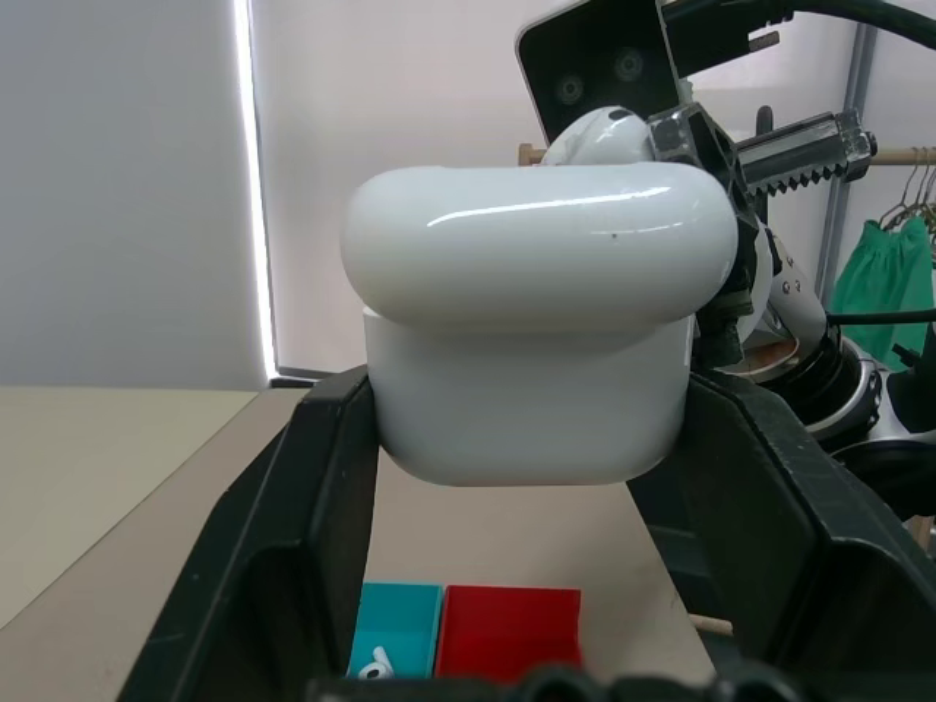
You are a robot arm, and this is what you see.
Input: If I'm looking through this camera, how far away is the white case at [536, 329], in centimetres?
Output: 8.1
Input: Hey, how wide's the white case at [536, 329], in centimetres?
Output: 4.9
